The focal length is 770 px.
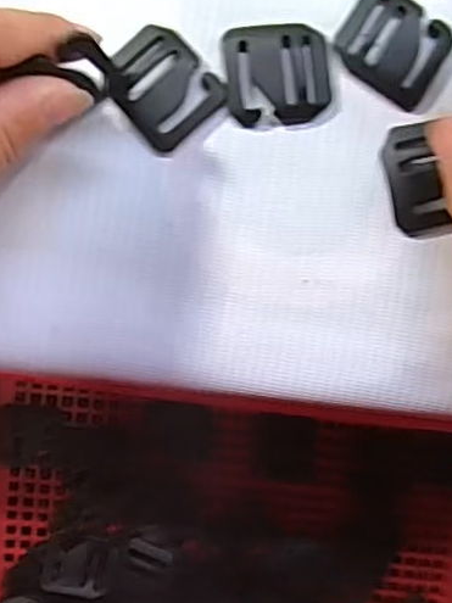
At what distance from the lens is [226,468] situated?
384 mm

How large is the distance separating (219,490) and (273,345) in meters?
0.153

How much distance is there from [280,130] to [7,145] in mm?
89

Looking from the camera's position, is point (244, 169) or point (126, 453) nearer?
point (244, 169)

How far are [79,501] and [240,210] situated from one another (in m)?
0.200

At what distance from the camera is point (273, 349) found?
0.844 ft

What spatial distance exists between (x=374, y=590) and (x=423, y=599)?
0.094 feet

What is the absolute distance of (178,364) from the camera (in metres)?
0.254

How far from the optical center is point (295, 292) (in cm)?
25.7

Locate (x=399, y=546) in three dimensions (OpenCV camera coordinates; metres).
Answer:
(0.091, 0.129, 0.398)

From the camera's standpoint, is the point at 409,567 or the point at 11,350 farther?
the point at 409,567

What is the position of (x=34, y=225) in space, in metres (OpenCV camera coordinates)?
(-0.061, -0.024, 0.252)

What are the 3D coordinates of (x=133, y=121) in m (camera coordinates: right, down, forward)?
(-0.030, -0.058, 0.253)

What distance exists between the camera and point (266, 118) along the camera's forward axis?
0.839 ft

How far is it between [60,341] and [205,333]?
0.047 metres

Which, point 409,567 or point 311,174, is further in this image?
point 409,567

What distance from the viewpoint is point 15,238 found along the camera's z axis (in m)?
0.251

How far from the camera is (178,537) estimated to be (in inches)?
15.41

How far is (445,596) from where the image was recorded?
40.2cm

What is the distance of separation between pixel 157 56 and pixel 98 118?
1.09 inches

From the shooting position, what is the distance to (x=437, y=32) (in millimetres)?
257
